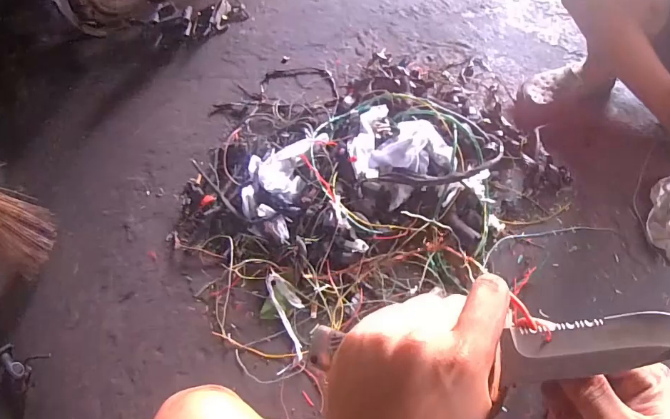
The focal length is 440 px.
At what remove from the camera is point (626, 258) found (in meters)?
0.73

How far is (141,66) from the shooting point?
1.30m

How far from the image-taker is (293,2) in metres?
1.32

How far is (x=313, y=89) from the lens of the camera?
1.09 metres

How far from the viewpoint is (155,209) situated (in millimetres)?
1033

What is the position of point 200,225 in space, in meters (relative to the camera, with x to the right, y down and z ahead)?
(-0.313, 0.032, 0.975)

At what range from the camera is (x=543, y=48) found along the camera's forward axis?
40.67 inches

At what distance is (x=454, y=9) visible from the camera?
3.785 ft

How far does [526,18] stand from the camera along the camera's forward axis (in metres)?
1.10

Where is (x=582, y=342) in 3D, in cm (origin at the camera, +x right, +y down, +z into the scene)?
(12.3, 6.8, 18.9)

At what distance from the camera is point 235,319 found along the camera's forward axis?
858mm

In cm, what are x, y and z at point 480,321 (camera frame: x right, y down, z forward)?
(7.1, 5.6, 20.4)
